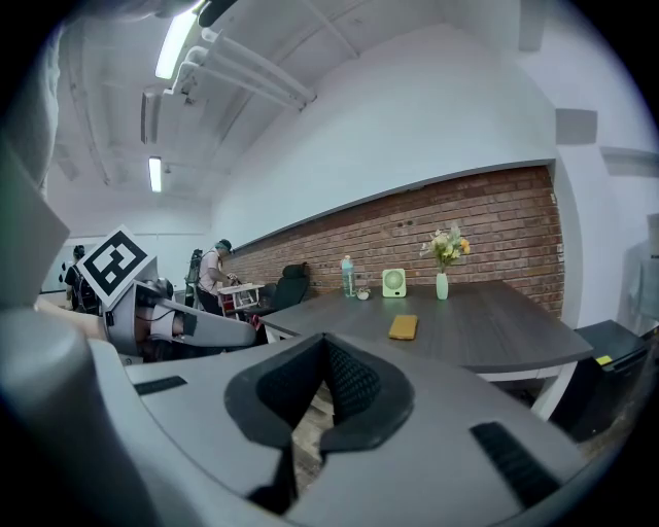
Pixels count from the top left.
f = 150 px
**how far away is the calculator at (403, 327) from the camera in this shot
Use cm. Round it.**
45 cm.

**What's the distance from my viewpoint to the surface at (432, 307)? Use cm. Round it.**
58 cm.

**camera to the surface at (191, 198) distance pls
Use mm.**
3284 mm.

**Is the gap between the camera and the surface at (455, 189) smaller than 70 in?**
Yes.

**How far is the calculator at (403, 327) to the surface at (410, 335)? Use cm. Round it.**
5 cm.

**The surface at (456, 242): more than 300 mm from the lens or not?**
Yes.

